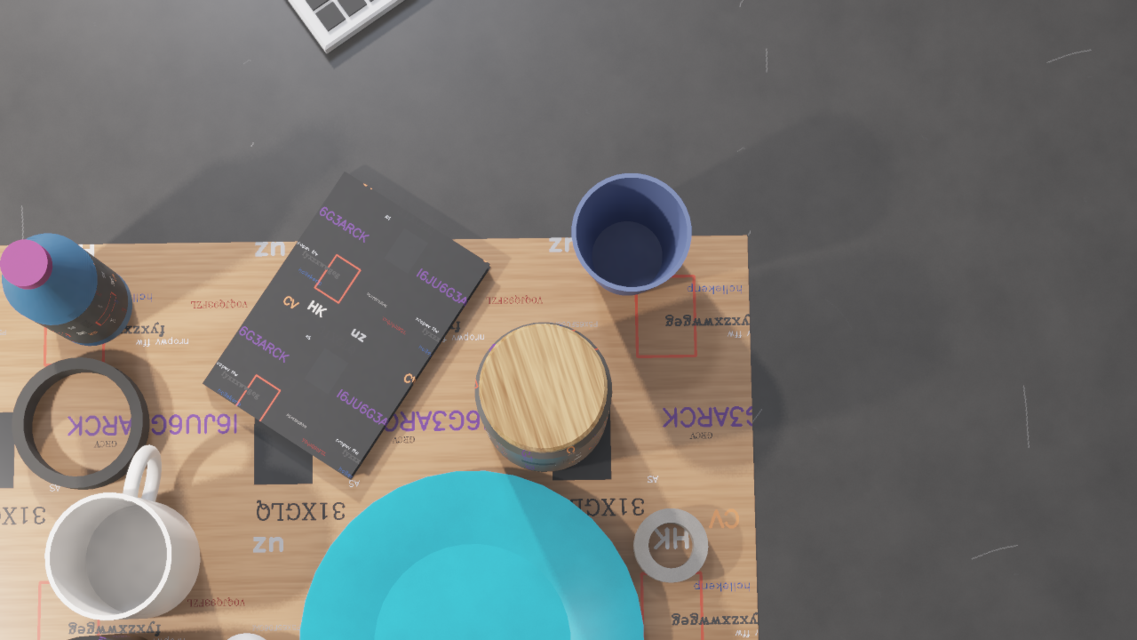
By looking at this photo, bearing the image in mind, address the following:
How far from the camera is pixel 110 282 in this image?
138.1 cm

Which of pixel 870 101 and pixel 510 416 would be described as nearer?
pixel 510 416

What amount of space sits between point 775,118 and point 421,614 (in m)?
0.44

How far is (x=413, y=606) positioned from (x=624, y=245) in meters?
0.30

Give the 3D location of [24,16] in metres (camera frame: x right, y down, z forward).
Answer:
(-0.401, -0.224, 1.478)

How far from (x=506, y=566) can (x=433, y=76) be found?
1.186 feet

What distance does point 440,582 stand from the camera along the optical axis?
1.42 metres

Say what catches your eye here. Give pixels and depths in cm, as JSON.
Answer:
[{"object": "mug", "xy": [123, 550], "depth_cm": 141.9}]

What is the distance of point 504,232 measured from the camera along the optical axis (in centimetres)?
145.7

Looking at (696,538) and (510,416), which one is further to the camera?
(696,538)

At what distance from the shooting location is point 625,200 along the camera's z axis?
1408 mm

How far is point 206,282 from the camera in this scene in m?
1.45

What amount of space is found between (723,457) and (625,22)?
1.076 ft

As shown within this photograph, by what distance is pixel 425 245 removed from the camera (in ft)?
4.73

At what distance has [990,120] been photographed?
1.47 m

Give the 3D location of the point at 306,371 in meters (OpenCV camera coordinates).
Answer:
(-0.187, 0.036, 1.428)

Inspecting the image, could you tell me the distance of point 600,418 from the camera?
1.30 m

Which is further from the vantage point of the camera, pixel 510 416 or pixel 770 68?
pixel 770 68
